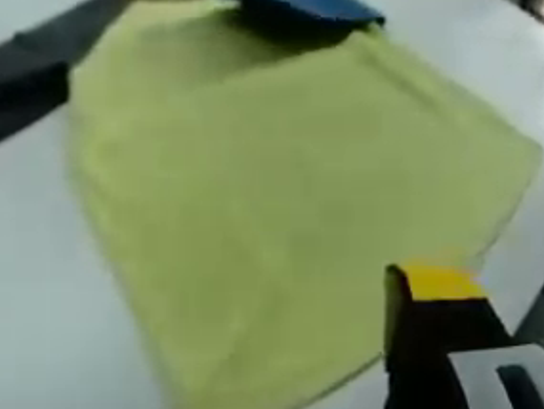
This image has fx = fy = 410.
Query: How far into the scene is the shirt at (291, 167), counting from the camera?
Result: ~275 millimeters
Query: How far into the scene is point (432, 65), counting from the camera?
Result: ~405 millimeters
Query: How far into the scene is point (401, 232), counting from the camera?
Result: ~260 millimeters
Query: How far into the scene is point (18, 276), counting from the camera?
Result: ~187 millimeters
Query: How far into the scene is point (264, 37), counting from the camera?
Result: ~374 millimeters
